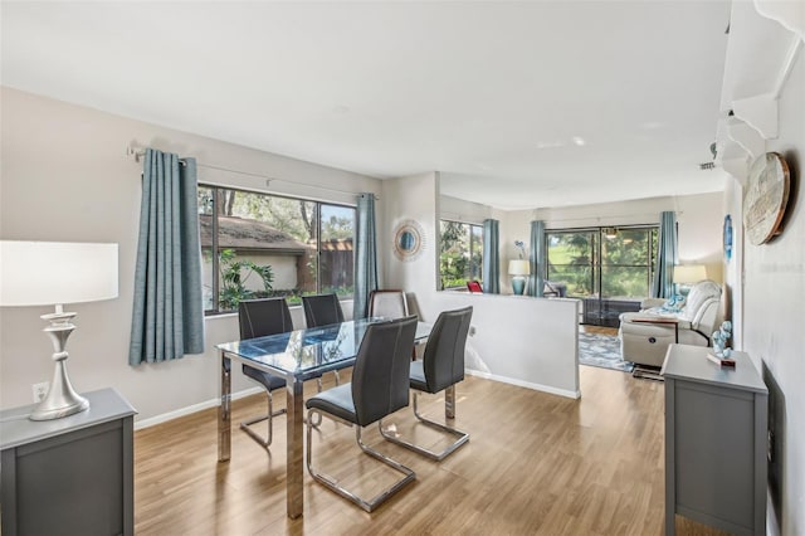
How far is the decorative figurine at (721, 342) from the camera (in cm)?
199.5
